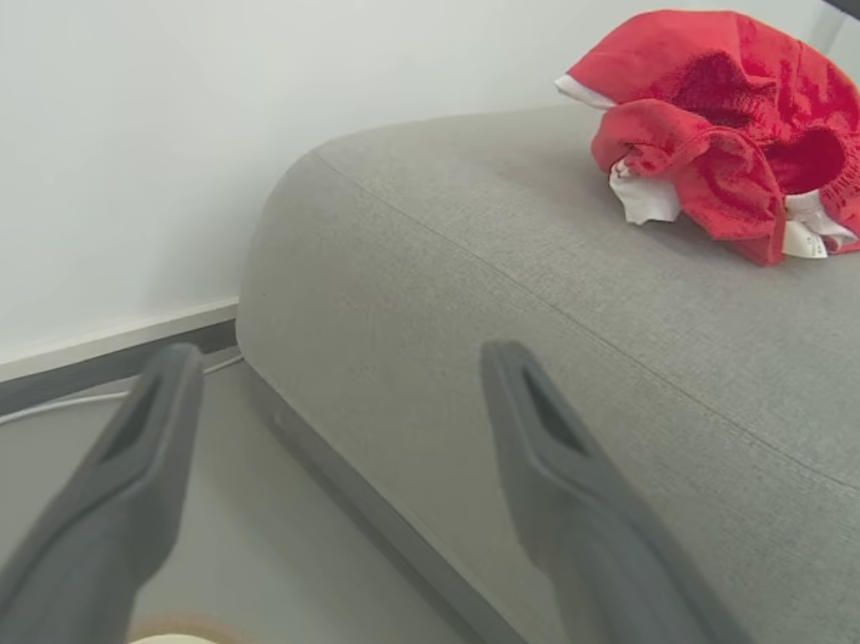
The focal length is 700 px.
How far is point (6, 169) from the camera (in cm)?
63.0
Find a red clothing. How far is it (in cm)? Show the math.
Position in the image: (726, 122)
Endpoints: (696, 11), (734, 250)
Size in the image = √((734 − 696)² + (250 − 11)²) = 242 px
Actual size ≈ 17.3 cm
Distance = focal length × actual size / size in the image = 700 × 17.3 / 242 = 50.0 cm
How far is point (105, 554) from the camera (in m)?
0.075
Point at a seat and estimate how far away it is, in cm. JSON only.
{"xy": [654, 338], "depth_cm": 43.6}
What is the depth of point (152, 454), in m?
0.085
